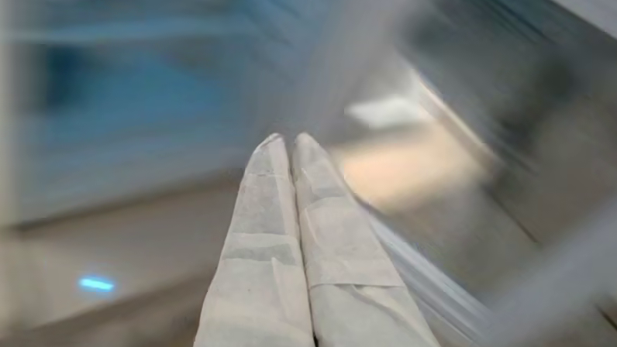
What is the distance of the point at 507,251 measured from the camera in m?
0.603

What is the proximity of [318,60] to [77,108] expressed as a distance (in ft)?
1.016

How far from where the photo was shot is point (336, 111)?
0.616 m

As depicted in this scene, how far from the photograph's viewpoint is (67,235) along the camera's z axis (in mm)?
569

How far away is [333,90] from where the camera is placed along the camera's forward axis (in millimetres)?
607

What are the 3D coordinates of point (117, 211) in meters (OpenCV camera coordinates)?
(-0.239, 0.048, 0.604)

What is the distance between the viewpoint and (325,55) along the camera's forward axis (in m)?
0.603

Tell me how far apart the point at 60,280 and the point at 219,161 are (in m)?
0.256

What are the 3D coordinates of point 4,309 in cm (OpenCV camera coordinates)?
(-31.6, 14.2, 48.5)

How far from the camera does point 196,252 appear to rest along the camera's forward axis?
63.3cm

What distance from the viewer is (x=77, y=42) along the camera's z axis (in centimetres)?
57.6

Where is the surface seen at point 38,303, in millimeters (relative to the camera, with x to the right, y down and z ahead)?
(-288, 139, 502)

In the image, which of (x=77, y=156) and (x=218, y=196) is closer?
(x=77, y=156)

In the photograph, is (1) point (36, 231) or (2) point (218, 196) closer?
(1) point (36, 231)

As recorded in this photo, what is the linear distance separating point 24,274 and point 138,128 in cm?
24.1

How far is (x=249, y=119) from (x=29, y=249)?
1.152 ft

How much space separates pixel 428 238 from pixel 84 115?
468 mm

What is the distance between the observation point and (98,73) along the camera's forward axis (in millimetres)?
618

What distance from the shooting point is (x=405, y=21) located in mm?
525

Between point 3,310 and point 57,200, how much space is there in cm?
12.9
